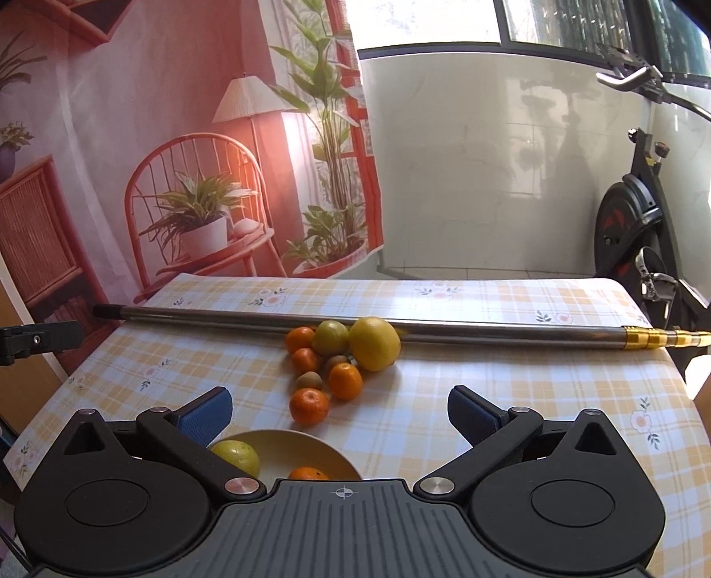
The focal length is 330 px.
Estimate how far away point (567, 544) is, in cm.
3.5
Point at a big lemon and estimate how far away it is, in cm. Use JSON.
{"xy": [373, 340], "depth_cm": 35.2}
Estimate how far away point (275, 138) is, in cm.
87.1
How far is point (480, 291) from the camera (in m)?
0.475
